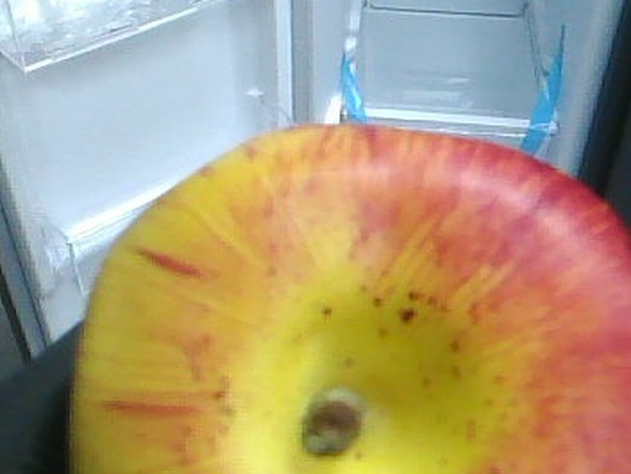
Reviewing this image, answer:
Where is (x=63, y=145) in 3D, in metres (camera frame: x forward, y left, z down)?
(0.863, 0.241, -0.088)

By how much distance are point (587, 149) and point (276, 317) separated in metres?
1.117

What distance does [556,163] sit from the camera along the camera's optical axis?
47.32 inches

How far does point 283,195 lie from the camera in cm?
9.6

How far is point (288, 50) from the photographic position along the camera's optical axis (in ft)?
3.129

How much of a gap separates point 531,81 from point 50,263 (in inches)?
31.61

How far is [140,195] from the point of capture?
3.066 ft

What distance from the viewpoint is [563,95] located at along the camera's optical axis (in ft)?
3.816

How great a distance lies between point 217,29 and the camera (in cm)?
89.9

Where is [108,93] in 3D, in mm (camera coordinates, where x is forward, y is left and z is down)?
(861, 200, -139)

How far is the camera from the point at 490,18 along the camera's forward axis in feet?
4.769

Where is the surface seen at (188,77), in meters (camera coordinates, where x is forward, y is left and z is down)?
(0.915, 0.132, -0.165)

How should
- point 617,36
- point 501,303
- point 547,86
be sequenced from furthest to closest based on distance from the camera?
point 547,86
point 617,36
point 501,303

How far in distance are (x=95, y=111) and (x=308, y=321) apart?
0.812 m

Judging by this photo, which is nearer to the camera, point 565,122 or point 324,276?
point 324,276

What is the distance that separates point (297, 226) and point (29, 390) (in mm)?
34

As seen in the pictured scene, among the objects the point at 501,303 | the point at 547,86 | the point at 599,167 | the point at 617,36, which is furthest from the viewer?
the point at 547,86

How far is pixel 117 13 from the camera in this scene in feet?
2.400

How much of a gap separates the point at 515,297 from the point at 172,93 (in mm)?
856

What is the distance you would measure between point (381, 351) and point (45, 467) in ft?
0.111

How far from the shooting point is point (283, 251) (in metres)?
0.093

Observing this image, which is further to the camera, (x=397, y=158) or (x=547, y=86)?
(x=547, y=86)
